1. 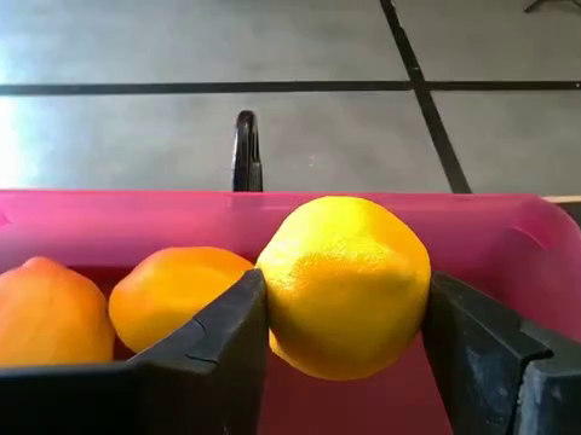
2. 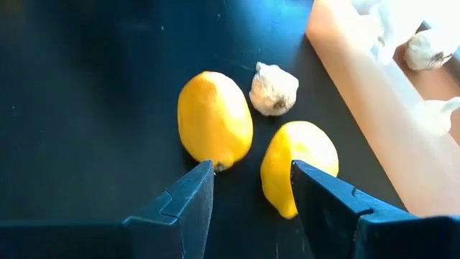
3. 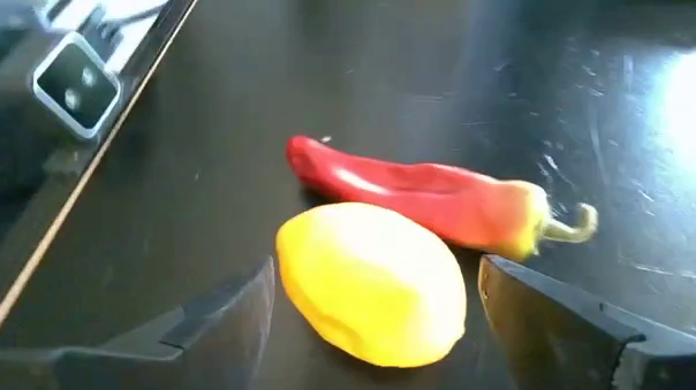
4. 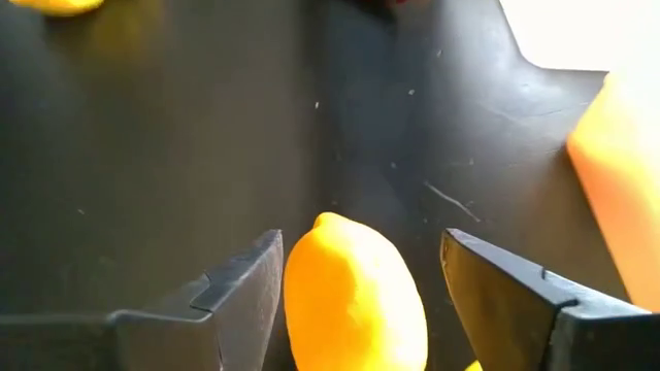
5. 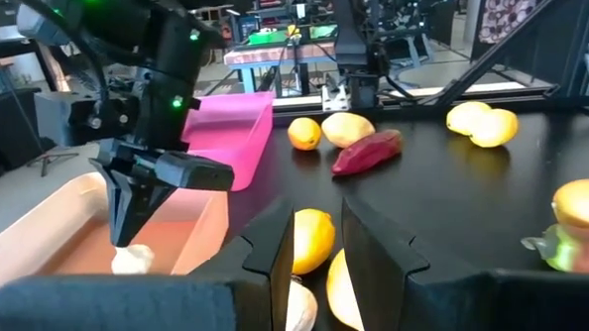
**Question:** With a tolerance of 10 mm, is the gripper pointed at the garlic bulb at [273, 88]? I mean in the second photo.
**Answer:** no

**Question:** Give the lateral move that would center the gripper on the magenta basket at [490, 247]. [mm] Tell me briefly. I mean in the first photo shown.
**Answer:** Estimate: 76 mm to the right.

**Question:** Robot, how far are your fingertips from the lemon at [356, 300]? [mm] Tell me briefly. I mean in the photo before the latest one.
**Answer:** About 19 mm.

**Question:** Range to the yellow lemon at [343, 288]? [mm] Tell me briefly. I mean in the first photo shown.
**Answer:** About 90 mm from the camera.

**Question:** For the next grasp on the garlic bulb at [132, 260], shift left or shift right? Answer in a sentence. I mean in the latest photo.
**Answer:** I'm going with left.

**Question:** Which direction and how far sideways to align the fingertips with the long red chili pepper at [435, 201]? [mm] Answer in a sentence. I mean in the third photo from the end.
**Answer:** That's 27 mm to the right.

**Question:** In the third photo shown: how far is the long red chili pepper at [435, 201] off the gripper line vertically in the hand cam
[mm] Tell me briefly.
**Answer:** Approximately 2 mm up.

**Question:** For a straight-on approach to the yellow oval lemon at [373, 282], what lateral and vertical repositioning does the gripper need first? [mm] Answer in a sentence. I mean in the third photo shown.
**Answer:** You'd go 1 mm to the left and 13 mm down.

